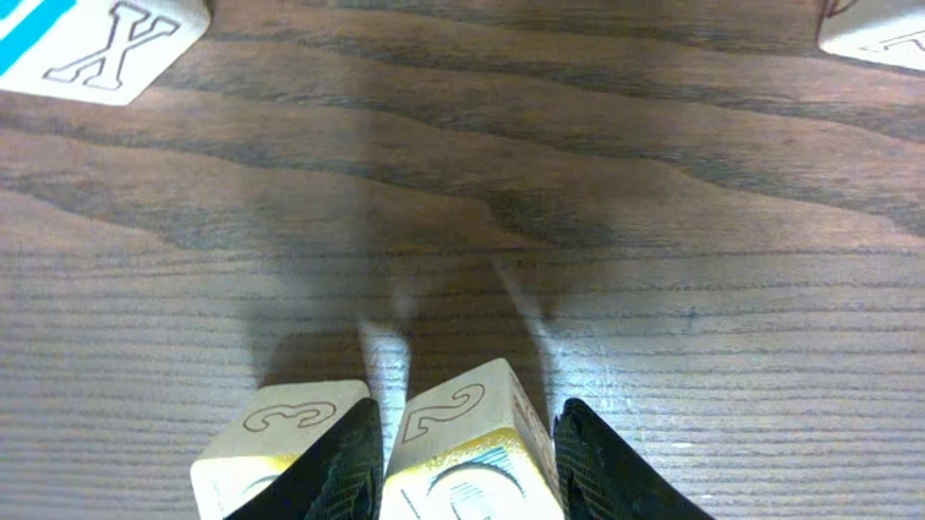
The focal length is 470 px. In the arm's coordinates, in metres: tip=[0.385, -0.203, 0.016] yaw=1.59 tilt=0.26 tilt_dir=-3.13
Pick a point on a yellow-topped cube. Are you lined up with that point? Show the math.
Yellow-topped cube: pixel (461, 416)
Spot straight below the gripper: (460, 426)
Gap right in the picture ≈ 0.000 m
Gap up in the picture ≈ 0.002 m
Picture right, in the arm's axes = (cos(yaw), sin(yaw)) = (cos(1.59), sin(1.59)) = (-0.019, 1.000)
Picture up, in the arm's axes = (-sin(yaw), cos(yaw)) = (-1.000, -0.019)
Move = gap right · picture right + gap up · picture up = 0.000 · (-0.019, 1.000) + 0.002 · (-1.000, -0.019) = (-0.002, 0.000) m
New position = tip + move = (0.385, -0.203) + (-0.002, 0.000) = (0.383, -0.203) m
Distance to move = √((-0.002)² + 0.000²) = 0.002 m
Lined up (within 0.02 m)? 0.002 < 0.02, so yes
